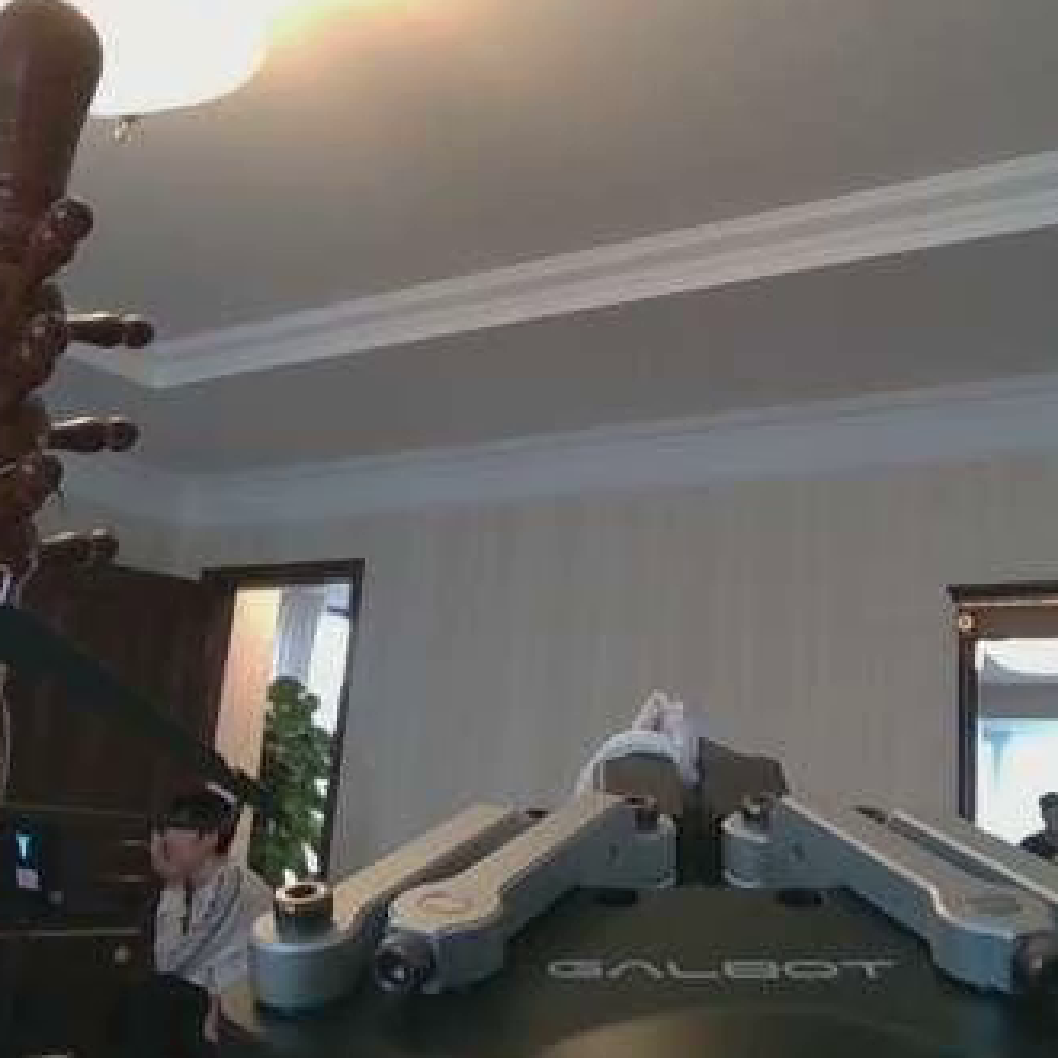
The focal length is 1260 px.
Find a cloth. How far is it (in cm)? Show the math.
Position in the image: (206, 915)
Opposite edges: (187, 978), (231, 861)
Size in the image = sqrt((231 - 187)**2 + (978 - 861)**2) = 125 px
Actual size ~ 34.0 cm
Depth = focal length * actual size / size in the image = 1260 * 34.0 / 125 = 342.7 cm
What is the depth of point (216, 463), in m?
5.27
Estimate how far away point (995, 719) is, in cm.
346.7
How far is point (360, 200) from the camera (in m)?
3.16
